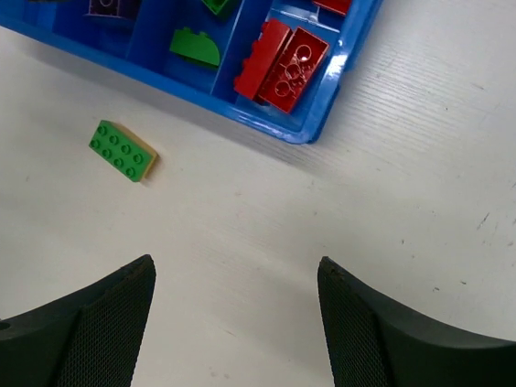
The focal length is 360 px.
Question: How should the gripper move sideways to get away from the green brick @ [123, 150]: to the left or to the right? Return JSON.
Answer: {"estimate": "right"}

Question: On screen, must the red plastic brick @ [303, 54] move down or up to reach the green brick @ [123, 150]? Return JSON.
Answer: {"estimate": "down"}

Question: Which side of the red plastic brick @ [303, 54] are the jaws on in the picture, left or right? Return JSON.
Answer: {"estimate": "left"}

Question: Moving 0.1 m along the pointing direction, do the gripper's fingertips overshoot the green brick @ [123, 150]? Return JSON.
Answer: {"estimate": false}

